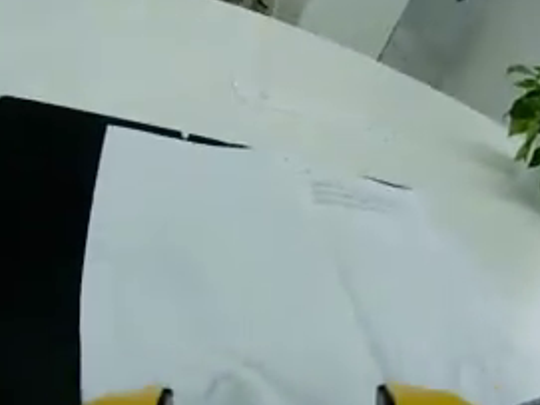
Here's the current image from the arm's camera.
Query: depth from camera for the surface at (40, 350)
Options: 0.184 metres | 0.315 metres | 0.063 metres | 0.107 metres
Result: 0.184 metres
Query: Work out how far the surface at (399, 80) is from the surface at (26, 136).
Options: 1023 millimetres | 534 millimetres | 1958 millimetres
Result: 1023 millimetres
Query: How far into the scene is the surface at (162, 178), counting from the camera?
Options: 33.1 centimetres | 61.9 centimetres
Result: 33.1 centimetres
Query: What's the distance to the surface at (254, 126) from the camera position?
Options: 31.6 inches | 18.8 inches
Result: 18.8 inches
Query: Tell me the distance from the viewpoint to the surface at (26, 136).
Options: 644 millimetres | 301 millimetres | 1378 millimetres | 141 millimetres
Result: 301 millimetres
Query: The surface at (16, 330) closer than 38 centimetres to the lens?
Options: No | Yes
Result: Yes
